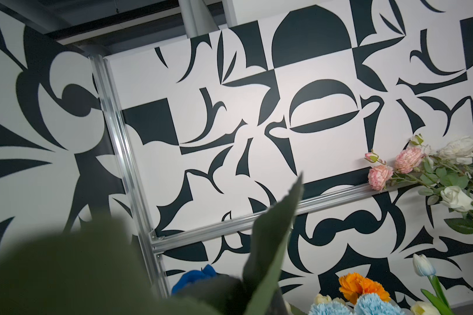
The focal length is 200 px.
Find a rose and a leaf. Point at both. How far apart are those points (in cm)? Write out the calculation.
Rose: at (457, 200), depth ≈ 44.3 cm
Leaf: at (462, 226), depth ≈ 45.5 cm
Difference in the image plane ≈ 6.3 cm
Depth difference = 45.5 − 44.3 = 1.2 cm
Distance = √(difference in the image plane² + depth difference²) = √(6.3² + 1.2²) = 6.4 cm
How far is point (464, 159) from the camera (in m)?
0.52
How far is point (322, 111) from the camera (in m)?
0.59
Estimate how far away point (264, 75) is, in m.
0.58
